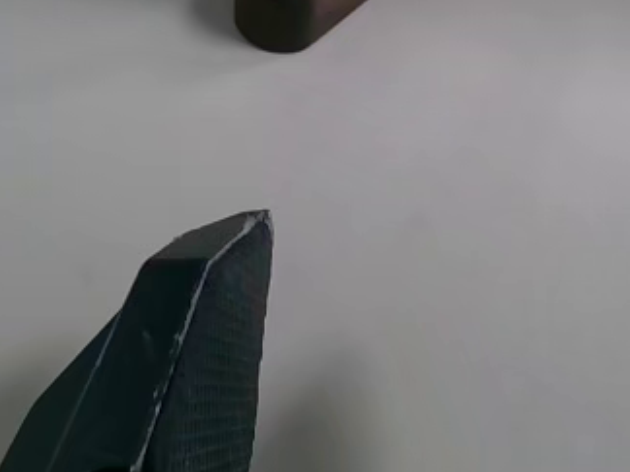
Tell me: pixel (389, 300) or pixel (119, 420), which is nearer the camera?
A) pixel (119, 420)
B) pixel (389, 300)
A
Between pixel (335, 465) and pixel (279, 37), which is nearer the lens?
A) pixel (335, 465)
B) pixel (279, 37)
A
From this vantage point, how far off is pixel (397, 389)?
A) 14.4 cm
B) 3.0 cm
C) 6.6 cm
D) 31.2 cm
A
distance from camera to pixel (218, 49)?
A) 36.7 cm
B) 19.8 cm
B
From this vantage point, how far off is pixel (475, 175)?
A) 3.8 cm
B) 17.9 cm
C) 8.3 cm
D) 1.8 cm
B
